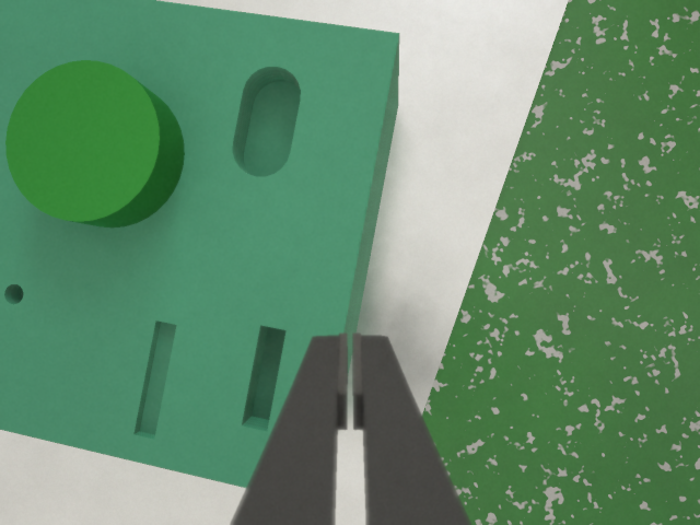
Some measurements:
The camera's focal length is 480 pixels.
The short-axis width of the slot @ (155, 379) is 0.3 inches.
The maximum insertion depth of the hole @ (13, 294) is 0.3 inches.
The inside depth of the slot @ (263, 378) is 0.5 inches.
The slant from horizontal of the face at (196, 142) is 0°.
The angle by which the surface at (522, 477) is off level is 0°.
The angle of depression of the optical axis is 84°.
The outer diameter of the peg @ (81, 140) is 2.0 inches.
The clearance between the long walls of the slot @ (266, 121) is 0.8 inches.
